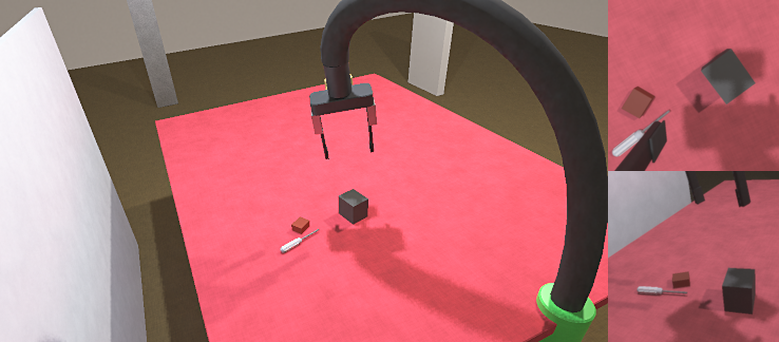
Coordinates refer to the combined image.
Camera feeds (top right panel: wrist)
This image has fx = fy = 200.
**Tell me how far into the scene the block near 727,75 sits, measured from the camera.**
~10.6 in.

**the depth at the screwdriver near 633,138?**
~13.3 in.

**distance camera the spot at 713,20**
~12.3 in.

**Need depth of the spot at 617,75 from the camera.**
~13.3 in.

